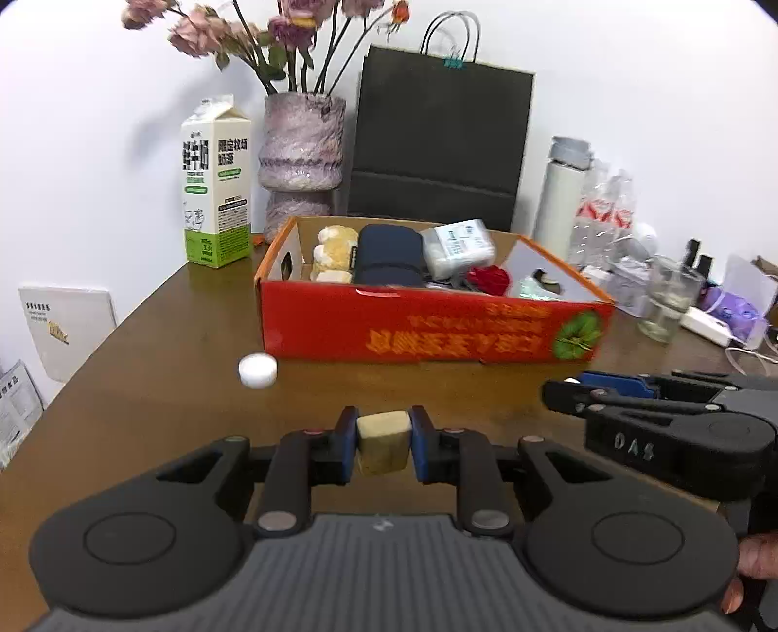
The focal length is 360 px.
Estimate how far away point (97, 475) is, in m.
0.158
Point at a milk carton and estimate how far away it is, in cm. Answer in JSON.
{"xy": [216, 182], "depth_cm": 39.3}
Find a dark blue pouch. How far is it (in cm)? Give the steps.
Pixel: (389, 255)
Edges: (355, 253), (424, 258)
Apparent span = √((424 - 355)² + (258 - 253)²) = 69 px
Physical span ≈ 6.9 cm
Depth = focal length · physical span / apparent span = 360 · 6.9 / 69 = 36.0 cm
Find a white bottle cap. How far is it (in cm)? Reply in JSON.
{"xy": [257, 370], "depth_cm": 25.9}
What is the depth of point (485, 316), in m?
0.286
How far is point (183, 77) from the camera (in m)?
0.473
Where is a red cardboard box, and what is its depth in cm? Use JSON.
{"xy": [428, 325], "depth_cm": 28.5}
